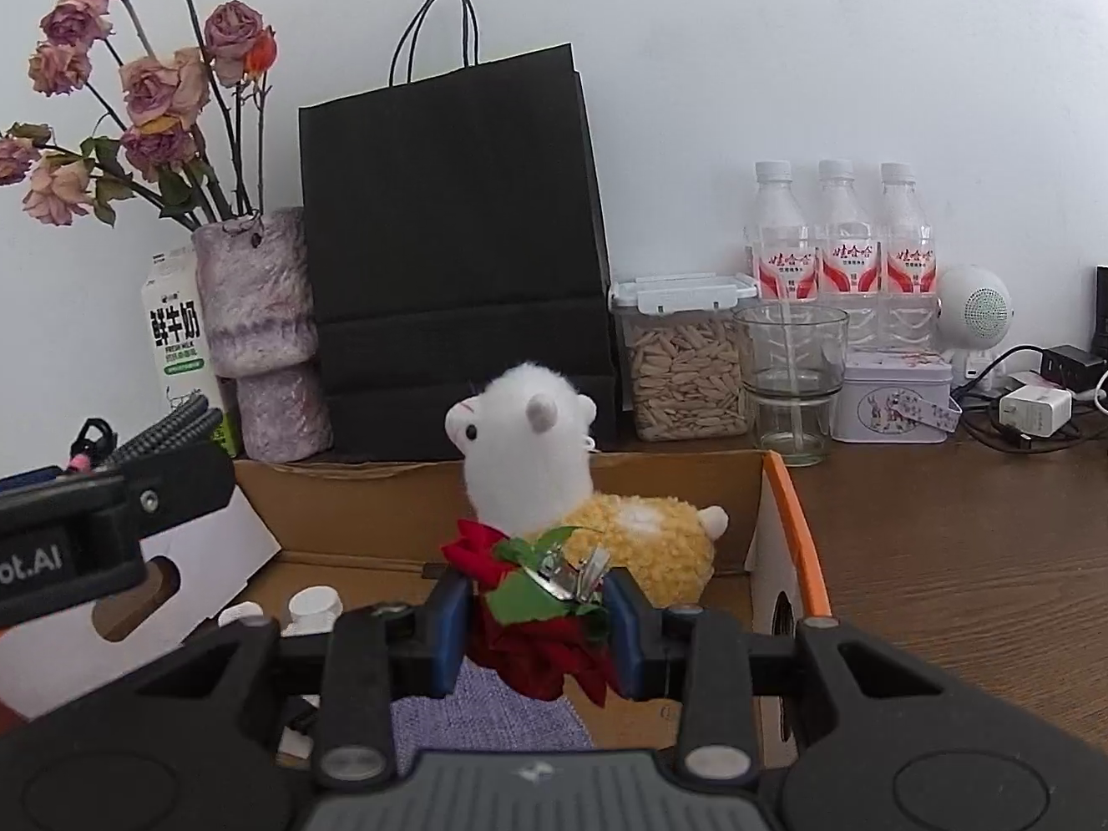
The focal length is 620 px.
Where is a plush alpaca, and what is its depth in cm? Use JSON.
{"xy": [525, 443], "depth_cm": 25.5}
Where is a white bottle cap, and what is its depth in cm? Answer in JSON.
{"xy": [892, 171], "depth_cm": 46.4}
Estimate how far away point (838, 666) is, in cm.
7.2
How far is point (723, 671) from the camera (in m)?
0.075
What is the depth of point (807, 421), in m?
0.428
